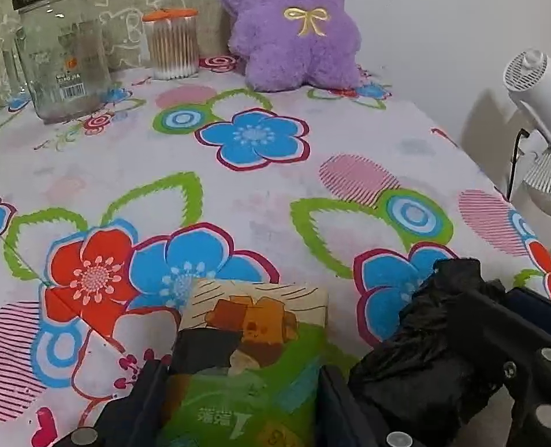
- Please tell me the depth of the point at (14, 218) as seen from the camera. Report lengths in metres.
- 0.186 m.
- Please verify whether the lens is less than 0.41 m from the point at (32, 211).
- Yes.
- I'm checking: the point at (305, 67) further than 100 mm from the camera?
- Yes.
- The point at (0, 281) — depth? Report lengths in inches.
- 5.8 in.
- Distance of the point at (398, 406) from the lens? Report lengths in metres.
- 0.092 m.
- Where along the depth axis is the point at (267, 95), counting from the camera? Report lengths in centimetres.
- 31.5 cm.
